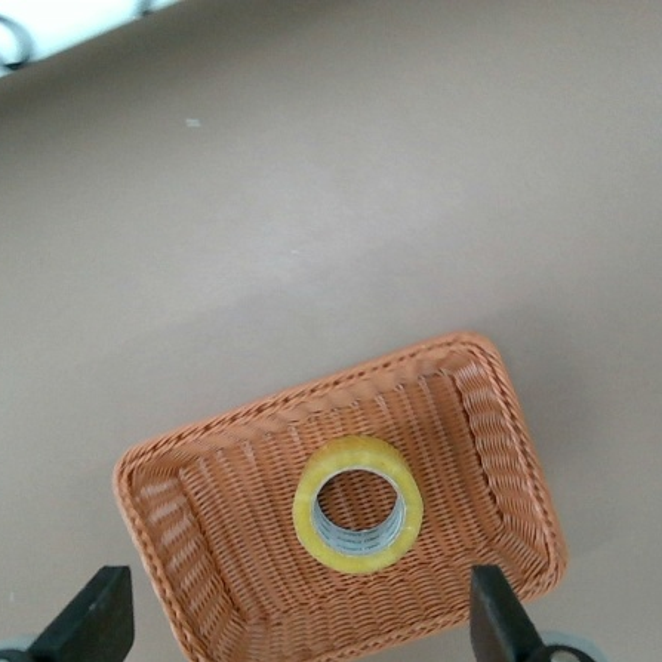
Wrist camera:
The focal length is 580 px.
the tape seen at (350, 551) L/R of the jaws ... Right.
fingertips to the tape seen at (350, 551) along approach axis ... 0.327 metres.
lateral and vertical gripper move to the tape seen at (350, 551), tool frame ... Right by 0.019 metres; down by 0.133 metres.
